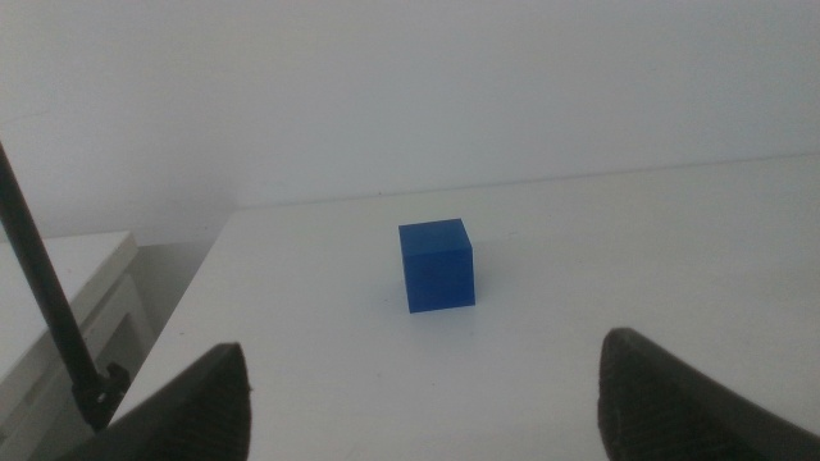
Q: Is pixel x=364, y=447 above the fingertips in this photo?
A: no
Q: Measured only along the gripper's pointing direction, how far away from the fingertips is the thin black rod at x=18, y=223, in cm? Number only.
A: 25.8
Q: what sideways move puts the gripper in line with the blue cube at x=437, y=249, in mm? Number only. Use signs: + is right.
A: 17
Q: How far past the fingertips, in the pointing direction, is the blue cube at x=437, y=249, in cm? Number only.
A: 28.2
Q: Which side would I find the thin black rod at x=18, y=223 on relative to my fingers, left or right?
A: left
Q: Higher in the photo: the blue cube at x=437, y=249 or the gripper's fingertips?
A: the blue cube at x=437, y=249
